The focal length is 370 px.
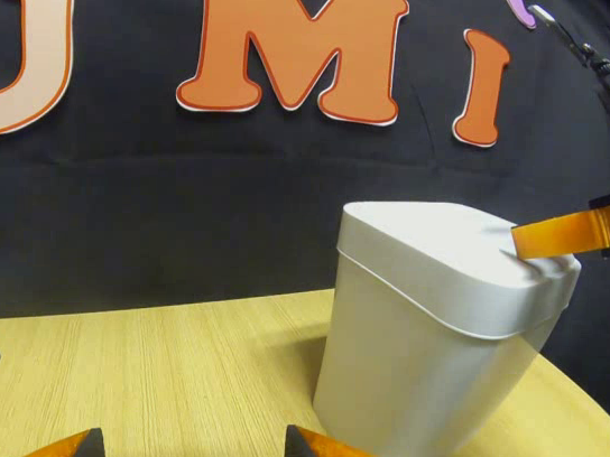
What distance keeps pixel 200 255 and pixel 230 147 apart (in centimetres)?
19.7

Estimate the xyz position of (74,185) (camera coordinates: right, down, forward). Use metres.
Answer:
(-0.298, -0.077, 0.404)

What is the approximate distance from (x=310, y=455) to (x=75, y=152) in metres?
0.460

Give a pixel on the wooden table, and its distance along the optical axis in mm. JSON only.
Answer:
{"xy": [149, 388], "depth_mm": 379}

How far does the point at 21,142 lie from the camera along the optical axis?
345mm

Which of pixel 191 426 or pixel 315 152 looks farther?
pixel 315 152

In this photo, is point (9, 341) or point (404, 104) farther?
point (404, 104)

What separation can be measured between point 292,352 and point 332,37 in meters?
0.552

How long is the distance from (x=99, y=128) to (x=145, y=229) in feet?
0.588

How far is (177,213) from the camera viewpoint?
492mm

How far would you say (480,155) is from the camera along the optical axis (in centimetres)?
73.1

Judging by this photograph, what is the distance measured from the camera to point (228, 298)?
23.62 inches

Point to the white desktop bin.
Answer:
(430, 343)

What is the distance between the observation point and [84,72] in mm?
353

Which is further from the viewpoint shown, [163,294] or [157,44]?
[163,294]

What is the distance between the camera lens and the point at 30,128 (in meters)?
0.344

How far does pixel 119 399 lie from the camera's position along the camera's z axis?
13.55 inches

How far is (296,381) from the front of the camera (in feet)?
1.514

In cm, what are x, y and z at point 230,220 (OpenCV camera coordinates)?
(-11.2, -1.5, 53.6)
